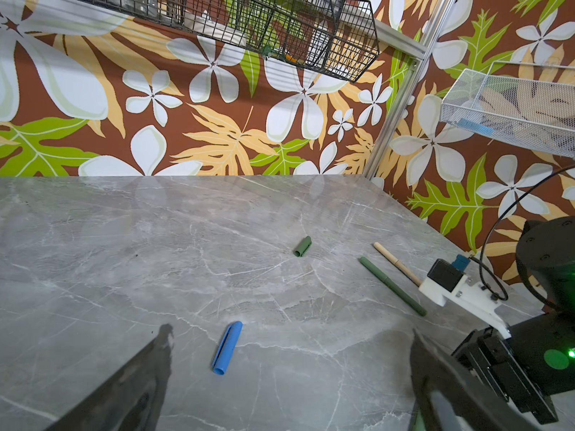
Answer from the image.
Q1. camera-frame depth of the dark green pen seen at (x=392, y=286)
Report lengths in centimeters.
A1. The depth is 44.5 centimeters.

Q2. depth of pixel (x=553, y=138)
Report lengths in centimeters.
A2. The depth is 45.2 centimeters.

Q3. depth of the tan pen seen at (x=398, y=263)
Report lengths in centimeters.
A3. The depth is 50.0 centimeters.

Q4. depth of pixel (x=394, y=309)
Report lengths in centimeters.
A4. The depth is 40.9 centimeters.

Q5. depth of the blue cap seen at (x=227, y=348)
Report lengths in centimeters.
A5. The depth is 27.9 centimeters.

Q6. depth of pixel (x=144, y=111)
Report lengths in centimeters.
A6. The depth is 46.1 centimeters.

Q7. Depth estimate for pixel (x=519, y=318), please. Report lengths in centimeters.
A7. It's roughly 48.1 centimeters from the lens.

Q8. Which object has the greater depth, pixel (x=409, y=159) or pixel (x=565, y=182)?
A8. The more distant is pixel (x=409, y=159).

